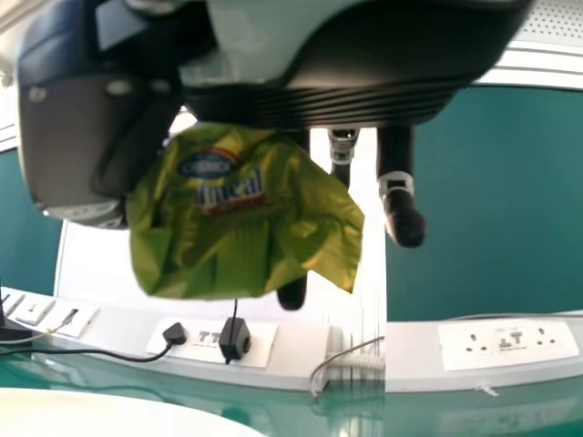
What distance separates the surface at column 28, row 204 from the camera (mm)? 812 millimetres
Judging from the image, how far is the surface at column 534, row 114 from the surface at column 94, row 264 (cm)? 101.8 centimetres
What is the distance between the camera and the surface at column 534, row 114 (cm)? 60.0 centimetres
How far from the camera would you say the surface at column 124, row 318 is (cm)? 61.5 centimetres
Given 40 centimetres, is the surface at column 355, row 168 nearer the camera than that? no
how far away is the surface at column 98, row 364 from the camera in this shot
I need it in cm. 50.2 centimetres
